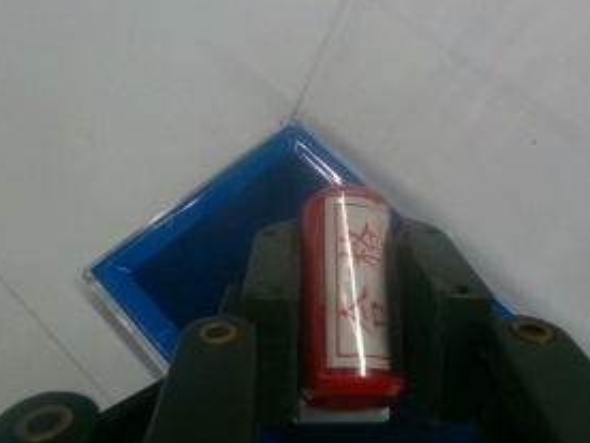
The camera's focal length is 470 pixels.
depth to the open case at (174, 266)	138 mm
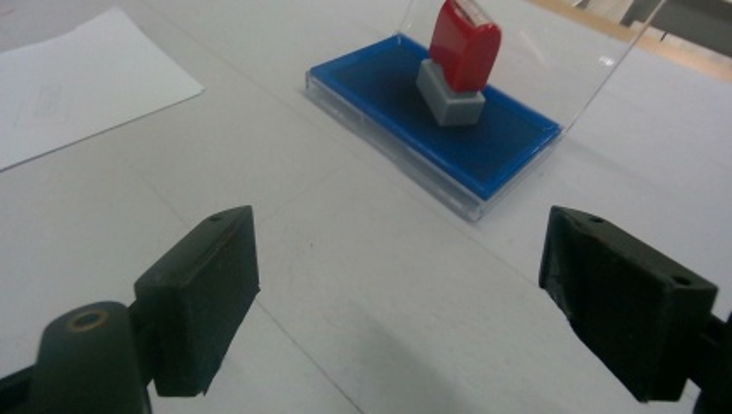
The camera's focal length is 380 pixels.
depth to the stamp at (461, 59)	185 mm
